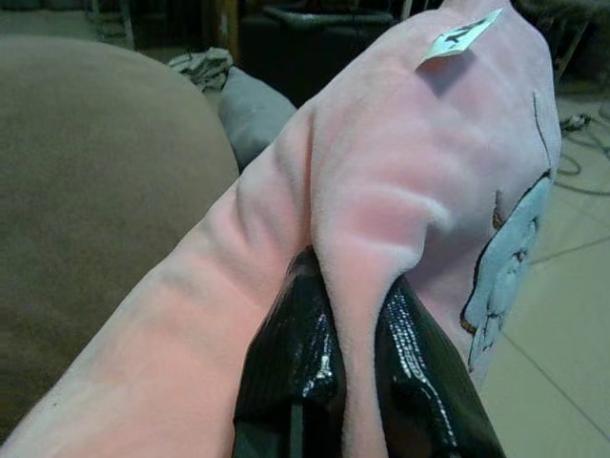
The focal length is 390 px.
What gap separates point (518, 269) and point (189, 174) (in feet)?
0.796

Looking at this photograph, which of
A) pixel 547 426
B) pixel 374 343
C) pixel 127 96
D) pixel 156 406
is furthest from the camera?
pixel 547 426

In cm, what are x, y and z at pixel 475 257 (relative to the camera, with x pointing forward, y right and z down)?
(12.0, 5.2, 0.9)

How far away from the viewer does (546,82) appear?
0.482 feet

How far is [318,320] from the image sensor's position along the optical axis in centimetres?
6.5

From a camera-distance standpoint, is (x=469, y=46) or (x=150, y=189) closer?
(x=469, y=46)

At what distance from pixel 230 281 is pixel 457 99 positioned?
8.5cm

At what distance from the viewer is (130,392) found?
90 millimetres

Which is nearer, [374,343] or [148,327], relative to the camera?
[374,343]

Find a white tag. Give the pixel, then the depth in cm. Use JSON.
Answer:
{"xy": [457, 36], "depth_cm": 12.3}

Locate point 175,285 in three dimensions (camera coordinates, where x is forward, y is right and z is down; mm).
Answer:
(110, -37, 16)

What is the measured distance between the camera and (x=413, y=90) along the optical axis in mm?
114

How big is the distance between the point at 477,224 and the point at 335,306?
65mm

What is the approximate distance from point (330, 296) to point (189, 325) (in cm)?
4.7

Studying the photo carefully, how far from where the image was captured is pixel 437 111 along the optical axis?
0.365 ft

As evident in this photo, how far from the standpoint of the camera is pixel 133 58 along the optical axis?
50.4cm

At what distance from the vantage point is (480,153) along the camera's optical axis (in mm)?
112

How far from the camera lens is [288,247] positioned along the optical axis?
10.8 cm
